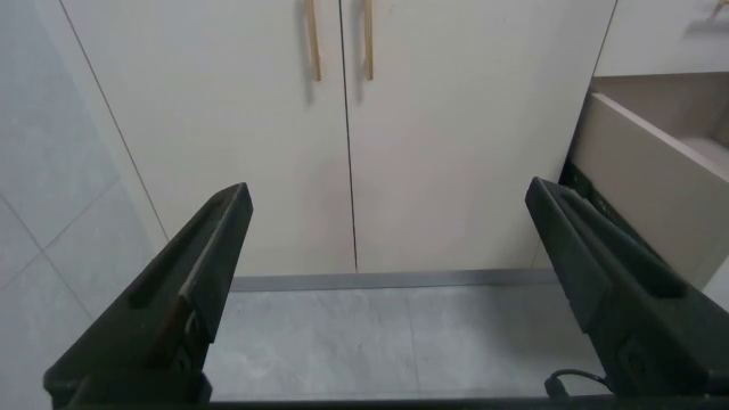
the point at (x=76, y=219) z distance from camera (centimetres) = 59
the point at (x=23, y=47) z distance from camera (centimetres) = 51
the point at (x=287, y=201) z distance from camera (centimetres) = 76
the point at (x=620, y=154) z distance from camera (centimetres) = 59
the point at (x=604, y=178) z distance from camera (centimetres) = 64
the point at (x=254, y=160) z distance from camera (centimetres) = 70
